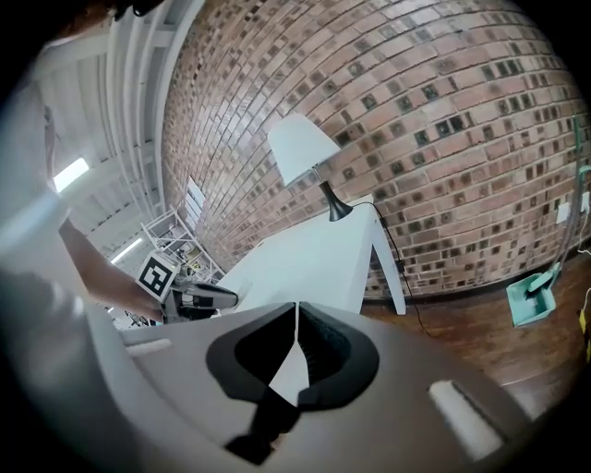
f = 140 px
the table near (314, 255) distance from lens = 36.8 centimetres
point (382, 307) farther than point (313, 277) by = 52.2 centimetres
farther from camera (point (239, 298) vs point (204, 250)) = point (204, 250)
